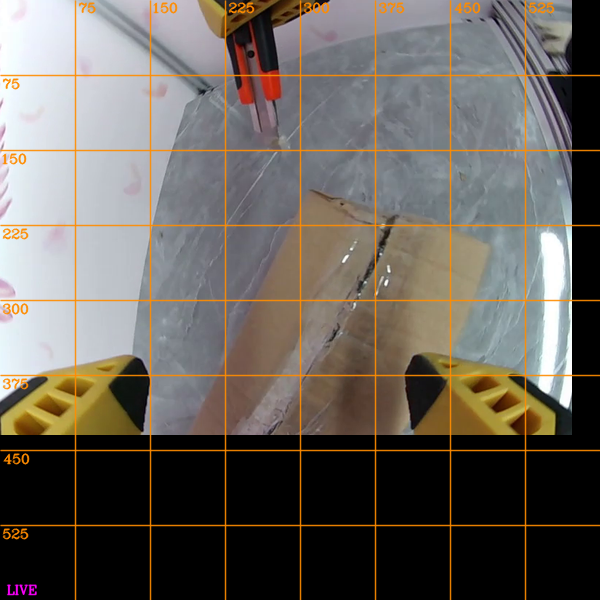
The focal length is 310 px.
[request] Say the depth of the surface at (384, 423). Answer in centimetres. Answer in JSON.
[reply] {"answer_cm": 13.3}
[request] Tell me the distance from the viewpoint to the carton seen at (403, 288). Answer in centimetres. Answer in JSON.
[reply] {"answer_cm": 15.3}
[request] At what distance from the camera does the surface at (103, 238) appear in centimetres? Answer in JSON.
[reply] {"answer_cm": 49.6}
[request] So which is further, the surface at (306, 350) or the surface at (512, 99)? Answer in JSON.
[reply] {"answer": "surface at (512, 99)"}
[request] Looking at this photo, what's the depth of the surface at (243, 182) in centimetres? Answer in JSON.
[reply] {"answer_cm": 49.1}
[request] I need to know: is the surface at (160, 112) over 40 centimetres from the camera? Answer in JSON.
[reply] {"answer": true}
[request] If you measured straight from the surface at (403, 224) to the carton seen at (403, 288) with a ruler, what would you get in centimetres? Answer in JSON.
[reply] {"answer_cm": 3.5}
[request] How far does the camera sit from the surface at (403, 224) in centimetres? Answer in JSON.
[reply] {"answer_cm": 16.2}
